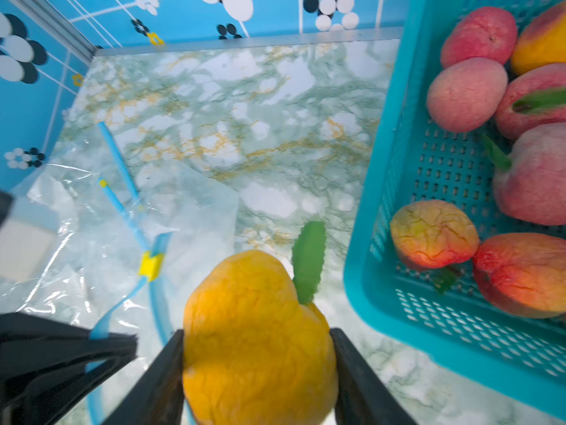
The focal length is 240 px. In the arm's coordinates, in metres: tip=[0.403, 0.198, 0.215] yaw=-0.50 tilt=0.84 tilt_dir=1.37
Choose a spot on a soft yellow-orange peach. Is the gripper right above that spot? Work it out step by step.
Soft yellow-orange peach: at (249, 294)
Going straight down, the gripper lands at: (251, 343)
Error right in the picture ~ 0.007 m
Error up in the picture ~ 0.017 m
Picture right, in the arm's axes = (cos(yaw), sin(yaw)) = (cos(-0.50), sin(-0.50)) = (0.878, -0.479)
Picture up, in the arm's axes = (-sin(yaw), cos(yaw)) = (0.479, 0.878)
Move = error right * picture right + error up * picture up = 0.007 * (0.878, -0.479) + 0.017 * (0.479, 0.878) = (0.014, 0.012) m
New position = tip + move = (0.403, 0.198) + (0.014, 0.012) = (0.417, 0.210) m
Distance to move = sqrt(0.014**2 + 0.012**2) = 0.018 m
Lined up (within 0.02 m)? 0.018 < 0.02, so yes
